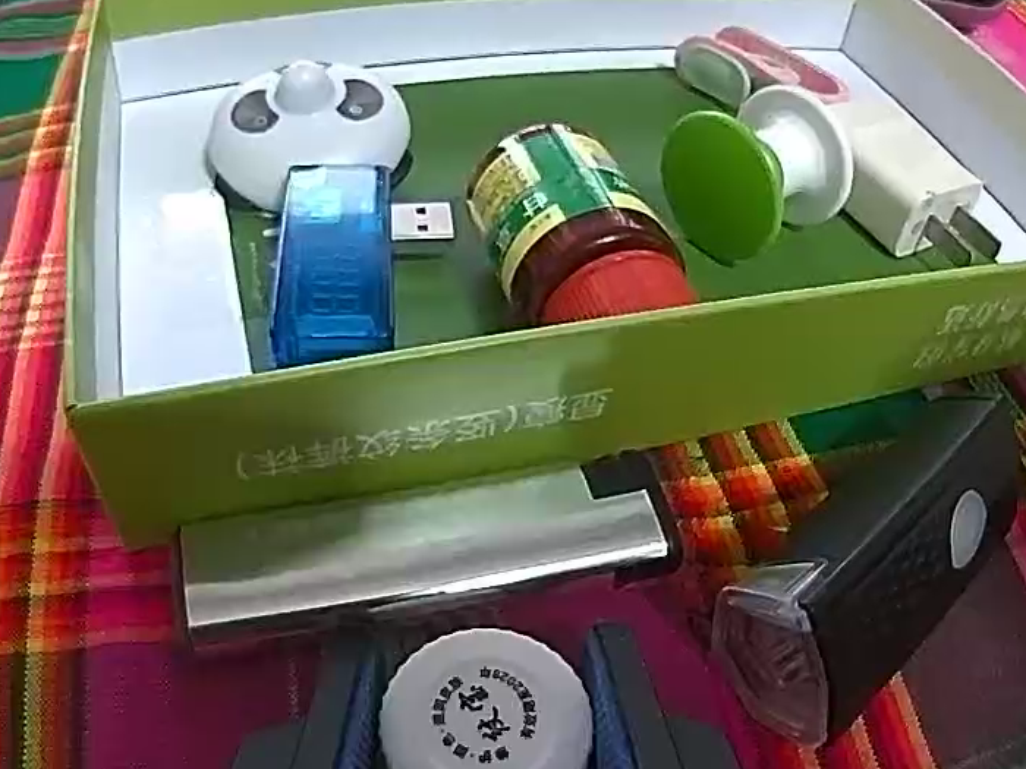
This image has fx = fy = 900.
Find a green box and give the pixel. (477, 434)
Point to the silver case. (418, 548)
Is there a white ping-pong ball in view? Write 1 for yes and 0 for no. 0
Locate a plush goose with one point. No plush goose visible
